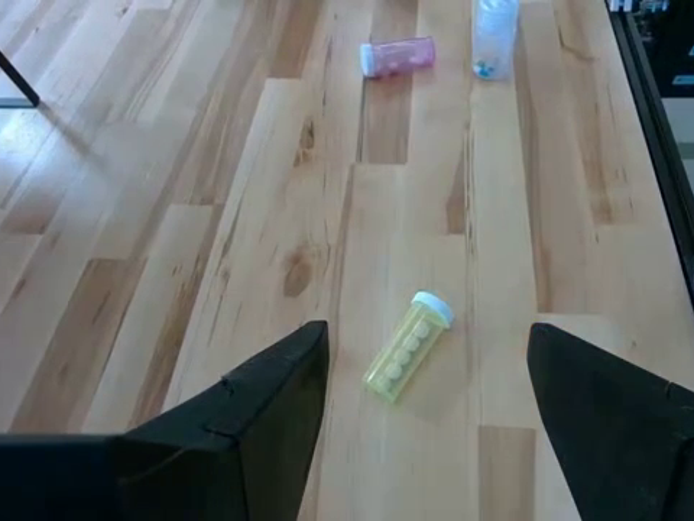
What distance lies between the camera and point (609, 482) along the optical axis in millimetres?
71

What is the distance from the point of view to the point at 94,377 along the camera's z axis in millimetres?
300

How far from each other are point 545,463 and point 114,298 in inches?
11.25

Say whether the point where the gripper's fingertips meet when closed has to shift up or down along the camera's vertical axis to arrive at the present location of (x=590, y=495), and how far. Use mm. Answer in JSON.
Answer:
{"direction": "down", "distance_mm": 21}

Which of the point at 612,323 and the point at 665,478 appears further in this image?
the point at 612,323

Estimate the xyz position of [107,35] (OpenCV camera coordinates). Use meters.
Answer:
(-0.239, -0.227, 0.497)

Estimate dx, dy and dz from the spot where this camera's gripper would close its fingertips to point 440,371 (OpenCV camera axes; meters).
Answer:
(0.033, 0.045, 0.161)

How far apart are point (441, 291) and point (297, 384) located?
226mm

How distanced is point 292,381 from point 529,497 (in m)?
0.21

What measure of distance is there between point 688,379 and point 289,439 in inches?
10.40

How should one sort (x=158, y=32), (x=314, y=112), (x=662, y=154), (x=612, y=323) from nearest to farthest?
1. (x=612, y=323)
2. (x=662, y=154)
3. (x=314, y=112)
4. (x=158, y=32)

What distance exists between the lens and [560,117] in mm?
360

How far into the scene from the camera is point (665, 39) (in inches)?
20.68

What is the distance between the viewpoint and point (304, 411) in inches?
3.37

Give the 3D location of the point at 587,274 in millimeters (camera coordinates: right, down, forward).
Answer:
(155, 9, 286)

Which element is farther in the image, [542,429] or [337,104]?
[337,104]

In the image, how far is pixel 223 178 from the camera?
1.219 ft

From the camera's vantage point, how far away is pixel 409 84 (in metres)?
0.40

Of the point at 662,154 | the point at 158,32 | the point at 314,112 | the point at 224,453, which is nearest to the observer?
the point at 224,453

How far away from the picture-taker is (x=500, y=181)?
33.5 centimetres

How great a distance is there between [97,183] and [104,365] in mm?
158

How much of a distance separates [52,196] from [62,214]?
0.94 inches

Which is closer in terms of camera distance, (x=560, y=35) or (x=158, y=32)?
(x=560, y=35)

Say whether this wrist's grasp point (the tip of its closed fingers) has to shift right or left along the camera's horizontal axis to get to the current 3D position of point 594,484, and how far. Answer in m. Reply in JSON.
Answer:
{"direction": "right", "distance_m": 0.021}

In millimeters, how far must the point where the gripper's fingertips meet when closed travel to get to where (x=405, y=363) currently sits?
172

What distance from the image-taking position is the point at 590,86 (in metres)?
0.37

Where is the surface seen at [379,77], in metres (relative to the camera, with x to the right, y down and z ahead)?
(0.029, -0.161, 0.411)
